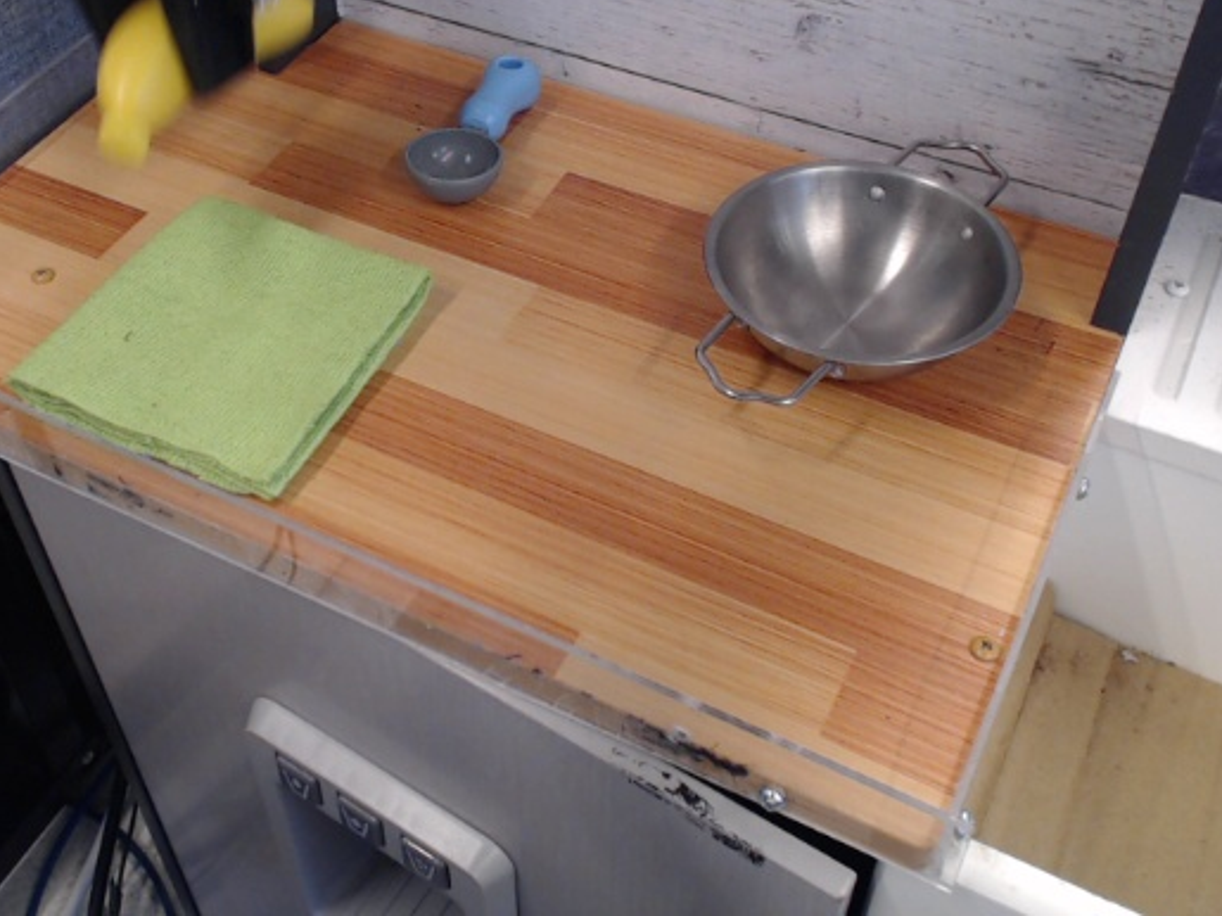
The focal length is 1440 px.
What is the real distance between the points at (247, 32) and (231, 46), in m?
0.008
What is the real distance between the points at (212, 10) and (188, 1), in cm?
1.0
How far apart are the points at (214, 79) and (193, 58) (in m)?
0.011
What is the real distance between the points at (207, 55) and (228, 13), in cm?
2.0
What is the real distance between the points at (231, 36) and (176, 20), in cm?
2.6
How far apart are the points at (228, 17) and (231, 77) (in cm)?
2.0
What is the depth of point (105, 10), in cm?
48.7
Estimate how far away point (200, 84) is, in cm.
47.8
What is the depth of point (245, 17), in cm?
47.9
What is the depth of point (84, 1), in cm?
48.6
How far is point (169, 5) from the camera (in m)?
0.458
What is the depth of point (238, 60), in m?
0.490
